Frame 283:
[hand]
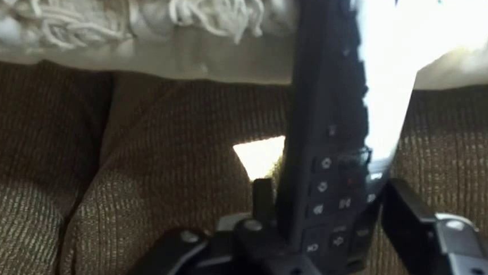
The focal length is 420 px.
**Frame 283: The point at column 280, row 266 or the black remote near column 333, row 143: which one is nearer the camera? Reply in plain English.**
Weighing the point at column 280, row 266 against the black remote near column 333, row 143 for camera distance, the nearer is the point at column 280, row 266.

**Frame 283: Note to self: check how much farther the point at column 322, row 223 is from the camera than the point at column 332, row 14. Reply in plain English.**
Depth-wise, the point at column 322, row 223 exceeds the point at column 332, row 14 by 2.8 cm.

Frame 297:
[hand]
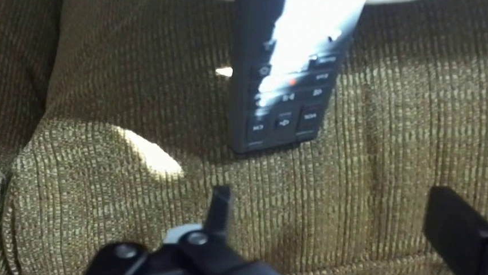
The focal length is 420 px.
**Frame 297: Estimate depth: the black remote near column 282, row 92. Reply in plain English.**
The camera's distance to the black remote near column 282, row 92 comes out to 17.6 cm.

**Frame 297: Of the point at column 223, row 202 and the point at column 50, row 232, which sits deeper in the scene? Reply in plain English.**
As for the point at column 223, row 202 and the point at column 50, row 232, the farther away is the point at column 50, row 232.

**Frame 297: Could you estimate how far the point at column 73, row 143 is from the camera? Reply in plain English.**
The estimated depth of the point at column 73, row 143 from the camera is 23.1 cm.

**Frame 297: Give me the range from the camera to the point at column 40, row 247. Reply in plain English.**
In camera coordinates, the point at column 40, row 247 has a depth of 22.8 cm.

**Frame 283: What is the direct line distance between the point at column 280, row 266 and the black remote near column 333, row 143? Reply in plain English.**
The point at column 280, row 266 and the black remote near column 333, row 143 sit about 5.9 cm from each other.

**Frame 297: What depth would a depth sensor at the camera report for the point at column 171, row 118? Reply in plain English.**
Judging by eye, the point at column 171, row 118 is 22.3 cm from the camera.

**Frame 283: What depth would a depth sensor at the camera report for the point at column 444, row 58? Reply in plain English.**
Seen from the camera, the point at column 444, row 58 lies at a depth of 16.9 cm.

